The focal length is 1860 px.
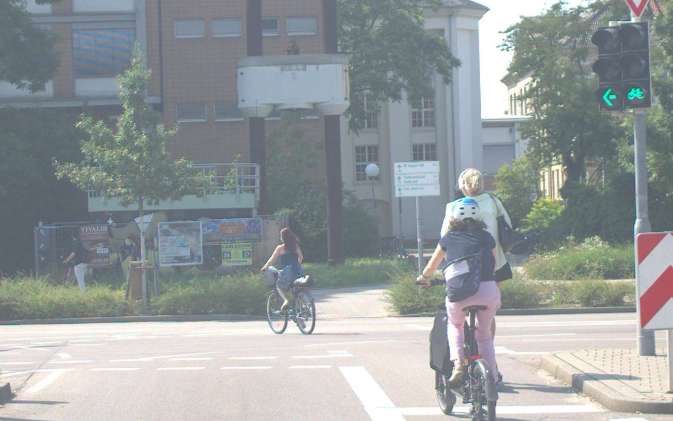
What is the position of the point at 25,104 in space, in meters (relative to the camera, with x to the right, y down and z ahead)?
(-10.77, -3.66, 64.19)

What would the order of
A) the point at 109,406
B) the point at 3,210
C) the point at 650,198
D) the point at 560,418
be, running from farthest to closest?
the point at 650,198, the point at 3,210, the point at 109,406, the point at 560,418

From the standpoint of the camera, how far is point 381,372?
18.1m

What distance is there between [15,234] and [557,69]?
29.5 metres

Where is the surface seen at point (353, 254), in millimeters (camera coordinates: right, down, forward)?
(551, 1385, 59171)

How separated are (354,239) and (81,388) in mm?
42333

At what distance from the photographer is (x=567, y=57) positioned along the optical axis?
77099 mm

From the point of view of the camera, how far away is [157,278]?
4292cm

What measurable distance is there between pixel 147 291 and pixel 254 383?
83.9 ft

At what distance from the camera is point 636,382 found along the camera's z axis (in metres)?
15.2

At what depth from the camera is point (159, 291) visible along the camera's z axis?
42.7 meters

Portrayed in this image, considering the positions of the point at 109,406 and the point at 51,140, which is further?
the point at 51,140

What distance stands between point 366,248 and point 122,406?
5005 cm

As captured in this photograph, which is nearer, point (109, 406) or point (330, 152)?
point (109, 406)

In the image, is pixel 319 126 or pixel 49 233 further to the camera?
pixel 319 126

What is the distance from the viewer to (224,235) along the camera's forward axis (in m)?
51.9

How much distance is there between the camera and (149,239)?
159ft

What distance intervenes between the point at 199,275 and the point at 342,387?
3514cm

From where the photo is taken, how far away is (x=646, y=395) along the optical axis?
48.7ft

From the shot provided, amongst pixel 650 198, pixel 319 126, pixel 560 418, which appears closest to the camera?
pixel 560 418

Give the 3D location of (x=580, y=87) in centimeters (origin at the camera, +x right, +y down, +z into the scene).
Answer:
(1010, -507, 7722)

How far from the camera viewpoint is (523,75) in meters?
80.3

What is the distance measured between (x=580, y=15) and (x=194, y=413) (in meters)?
60.9
